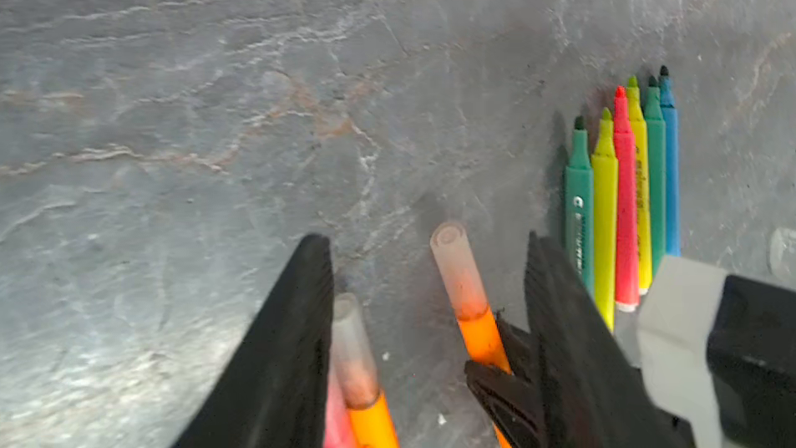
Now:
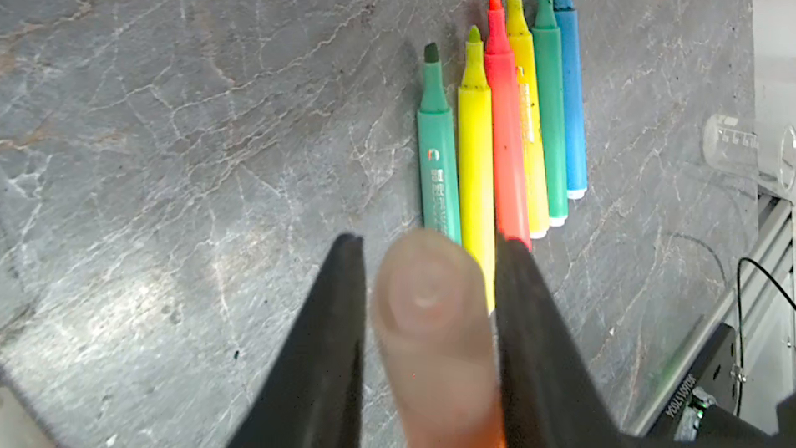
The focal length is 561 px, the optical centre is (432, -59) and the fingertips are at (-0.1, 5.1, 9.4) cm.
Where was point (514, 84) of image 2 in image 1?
[634, 159]
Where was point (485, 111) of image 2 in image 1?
[613, 176]
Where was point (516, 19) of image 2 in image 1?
[635, 108]
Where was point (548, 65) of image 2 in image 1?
[656, 150]
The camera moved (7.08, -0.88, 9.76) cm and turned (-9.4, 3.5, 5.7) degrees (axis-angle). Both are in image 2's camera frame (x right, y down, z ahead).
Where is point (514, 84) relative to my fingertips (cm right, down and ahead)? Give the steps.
In image 1: (634, 159)
Lens distortion: small
Without the rotation = (634, 159) rotated by (9.4, -3.5, -5.7) degrees = (603, 38)
Disparity in x = 603 - 514 = 89 px
Pixels from centre = 603 - 432 = 171 px
Depth = (focal length * move right - pixels from centre * move ahead) / disparity = (561 * 7.08 - 171 * 9.76) / 89 = (3971.88 - 1668.96) / 89 = 2302.92 / 89 = 25.9 cm
Right of the camera ≈ 3.8 cm
Down from the camera ≈ 6.2 cm
Offset = (right, down, depth) - fingertips = (3.8, 6.2, 25.9) - (-0.1, 5.1, 9.4) = (3.9, 1.1, 16.5) cm
Between the fingers? no
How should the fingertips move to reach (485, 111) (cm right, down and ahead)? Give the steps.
In image 1: (613, 176)
Lens distortion: small
Without the rotation = (613, 176) rotated by (9.4, -3.5, -5.7) degrees = (584, 55)
Disparity in x = 584 - 485 = 99 px
Pixels from centre = 584 - 432 = 152 px
Depth = (focal length * move right - pixels from centre * move ahead) / disparity = (561 * 7.08 - 152 * 9.76) / 99 = (3971.88 - 1483.52) / 99 = 2488.36 / 99 = 25.1 cm
Right of the camera ≈ 2.4 cm
Down from the camera ≈ 7.1 cm
Offset = (right, down, depth) - fingertips = (2.4, 7.1, 25.1) - (-0.1, 5.1, 9.4) = (2.5, 2.0, 15.7) cm
Between the fingers? no
